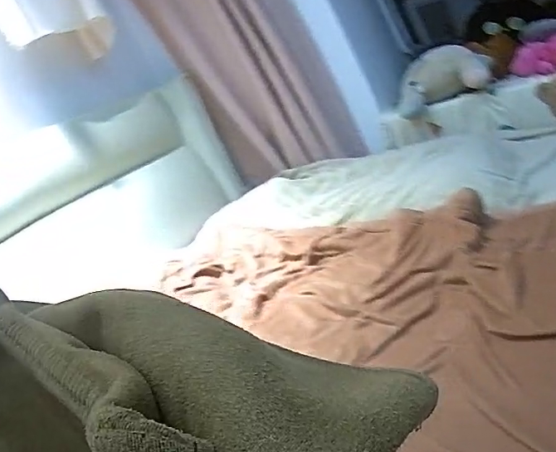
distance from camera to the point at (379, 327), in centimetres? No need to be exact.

About 84 centimetres

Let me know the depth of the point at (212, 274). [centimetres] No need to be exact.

About 128 centimetres

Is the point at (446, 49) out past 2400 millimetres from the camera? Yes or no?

No

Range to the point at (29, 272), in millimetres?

About 1369 millimetres

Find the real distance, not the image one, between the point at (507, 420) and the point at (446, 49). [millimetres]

About 1546 millimetres

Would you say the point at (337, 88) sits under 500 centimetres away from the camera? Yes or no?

Yes

